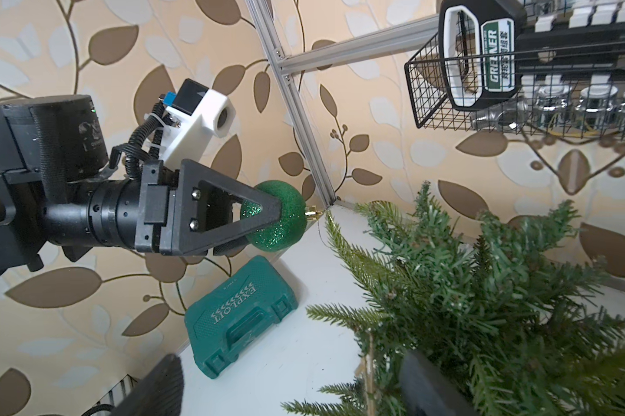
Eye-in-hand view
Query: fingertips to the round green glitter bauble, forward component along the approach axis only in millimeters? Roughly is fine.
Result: 132 mm
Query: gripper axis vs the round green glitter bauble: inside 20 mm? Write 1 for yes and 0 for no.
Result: 0
